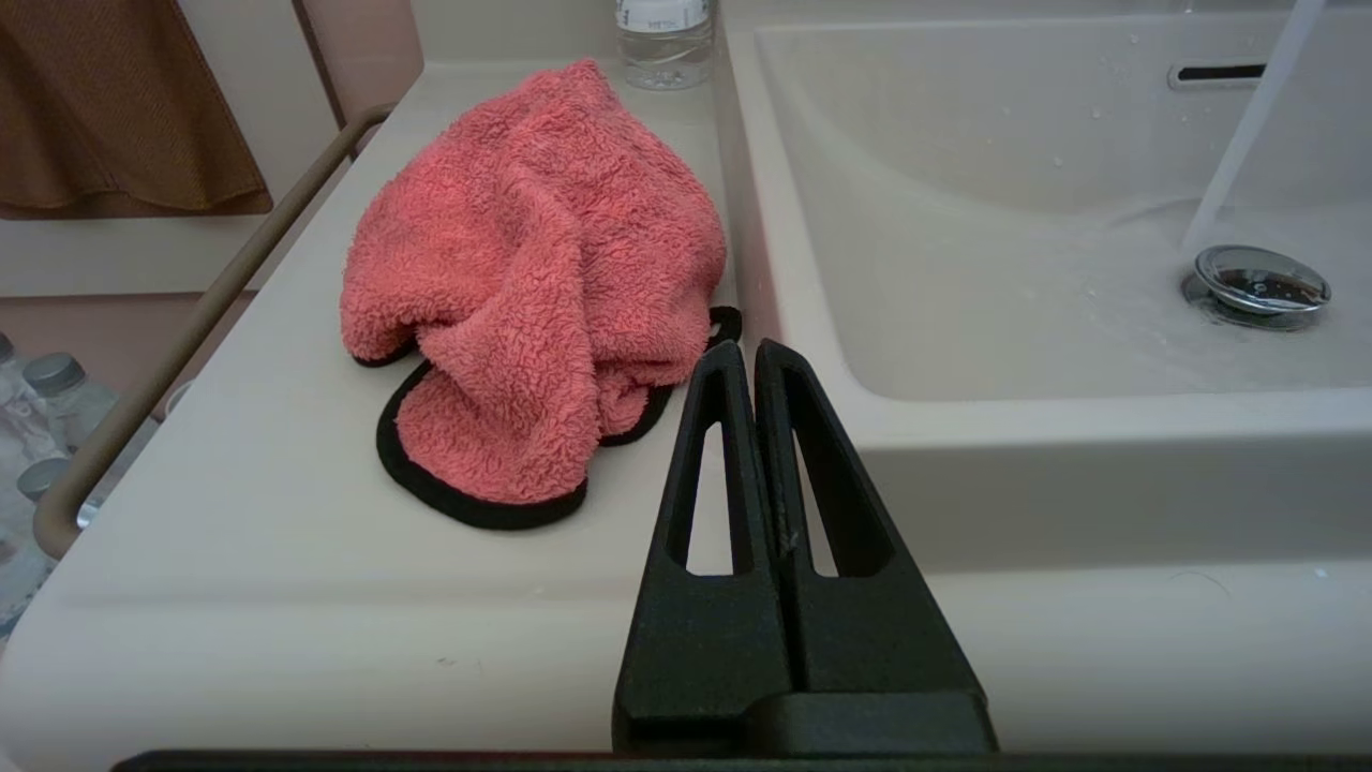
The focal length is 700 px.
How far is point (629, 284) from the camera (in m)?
0.232
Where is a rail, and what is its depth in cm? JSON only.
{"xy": [194, 332], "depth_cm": 32.2}
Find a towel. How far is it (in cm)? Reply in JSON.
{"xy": [536, 269], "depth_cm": 21.0}
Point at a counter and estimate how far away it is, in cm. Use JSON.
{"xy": [269, 559], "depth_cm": 20.8}
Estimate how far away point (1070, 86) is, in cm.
43.7
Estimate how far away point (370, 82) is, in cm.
57.1
